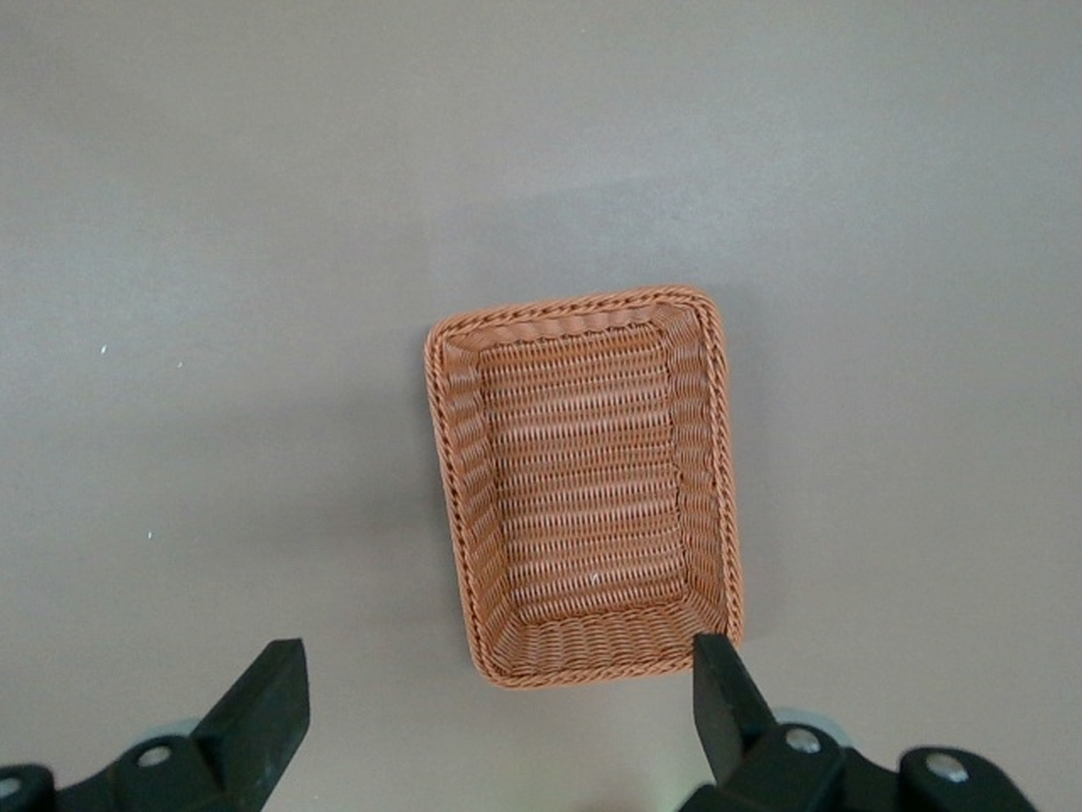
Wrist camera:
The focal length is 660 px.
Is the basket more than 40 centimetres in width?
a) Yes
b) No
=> b
